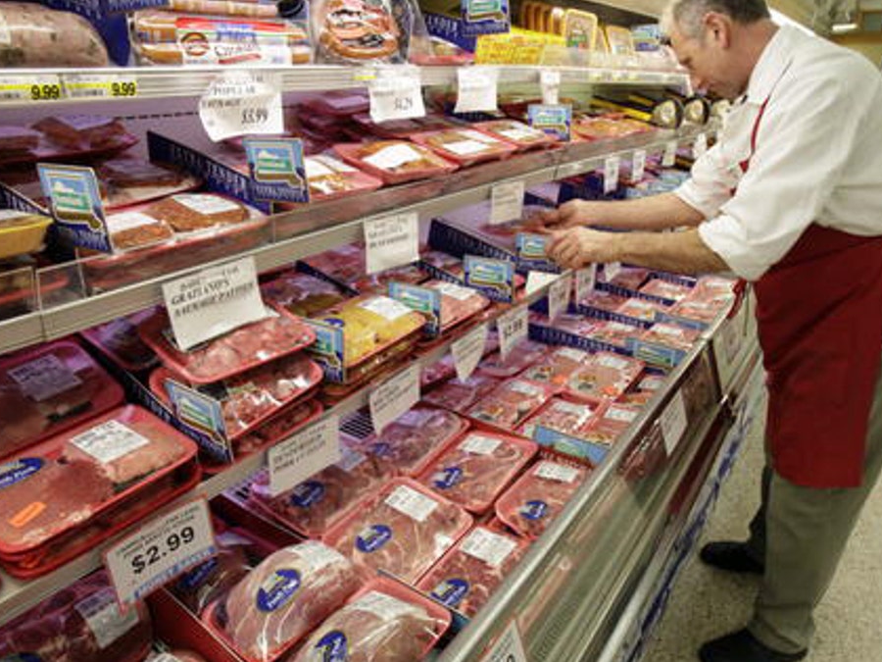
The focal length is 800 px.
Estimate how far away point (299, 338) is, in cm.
129.5
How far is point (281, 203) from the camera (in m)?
1.278
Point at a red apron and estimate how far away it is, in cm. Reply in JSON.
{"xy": [824, 349], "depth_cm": 160.0}
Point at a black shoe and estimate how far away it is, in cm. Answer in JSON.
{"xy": [743, 650], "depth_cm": 184.1}
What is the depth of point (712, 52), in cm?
167.8
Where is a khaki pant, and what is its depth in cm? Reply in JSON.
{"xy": [825, 513], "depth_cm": 169.3}
